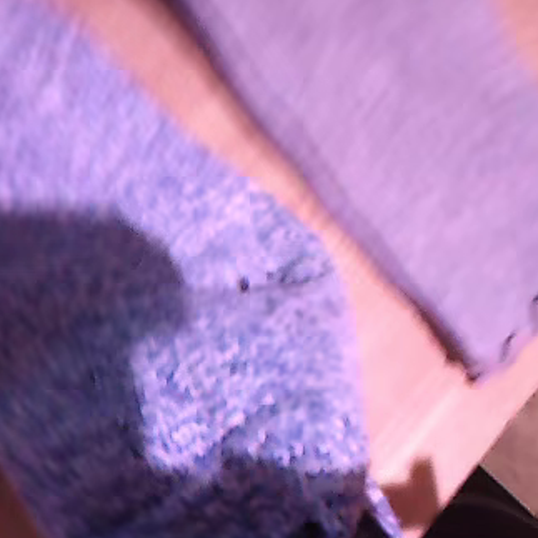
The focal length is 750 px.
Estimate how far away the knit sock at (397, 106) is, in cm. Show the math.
True size ~ 7.7 cm
Edge pixels: (308, 178), (496, 27)
Size in the image = sqrt((496 - 308)**2 + (178 - 27)**2) = 241 px
Distance = focal length * true size / size in the image = 750 * 7.7 / 241 = 24.0 cm
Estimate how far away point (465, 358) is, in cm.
22.7
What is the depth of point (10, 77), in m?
0.196
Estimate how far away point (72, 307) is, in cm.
18.3
